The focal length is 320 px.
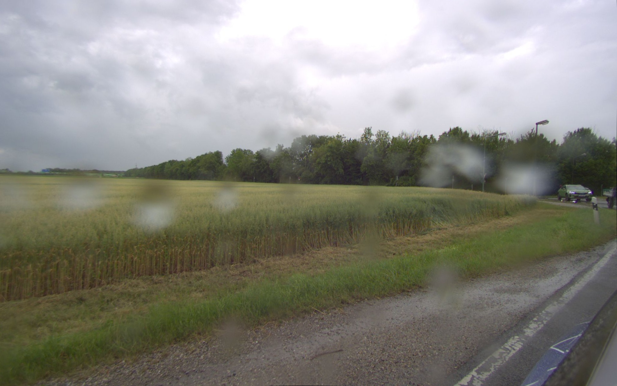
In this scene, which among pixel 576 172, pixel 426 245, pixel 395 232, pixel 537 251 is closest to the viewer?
pixel 537 251

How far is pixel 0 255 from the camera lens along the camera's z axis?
4.58m

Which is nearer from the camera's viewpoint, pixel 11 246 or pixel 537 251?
pixel 11 246

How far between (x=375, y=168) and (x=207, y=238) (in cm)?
6880

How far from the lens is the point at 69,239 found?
16.9ft

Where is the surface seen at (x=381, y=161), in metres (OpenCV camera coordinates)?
(17.95, -6.06, 73.78)

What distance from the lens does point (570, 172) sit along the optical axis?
51246 millimetres

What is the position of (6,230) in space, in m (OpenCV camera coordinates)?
(-4.87, 0.65, 5.22)

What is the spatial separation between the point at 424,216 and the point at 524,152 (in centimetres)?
5293

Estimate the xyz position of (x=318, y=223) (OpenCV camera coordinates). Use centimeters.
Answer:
(39, 89, 870)

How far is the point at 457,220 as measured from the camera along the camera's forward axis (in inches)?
538

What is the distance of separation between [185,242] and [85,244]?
64.3 inches

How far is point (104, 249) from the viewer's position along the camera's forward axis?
18.6 ft

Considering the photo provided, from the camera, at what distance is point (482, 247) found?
7457mm

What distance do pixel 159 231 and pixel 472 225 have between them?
1172 centimetres

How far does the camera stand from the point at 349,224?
9530 millimetres

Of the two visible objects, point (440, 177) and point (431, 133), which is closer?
point (440, 177)

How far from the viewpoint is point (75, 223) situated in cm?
573

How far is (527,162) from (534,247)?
55.9m

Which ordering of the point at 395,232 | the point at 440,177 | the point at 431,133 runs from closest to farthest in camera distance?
the point at 395,232, the point at 440,177, the point at 431,133

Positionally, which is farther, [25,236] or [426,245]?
[426,245]

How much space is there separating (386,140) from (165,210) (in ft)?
249

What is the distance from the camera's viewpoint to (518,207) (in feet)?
59.7
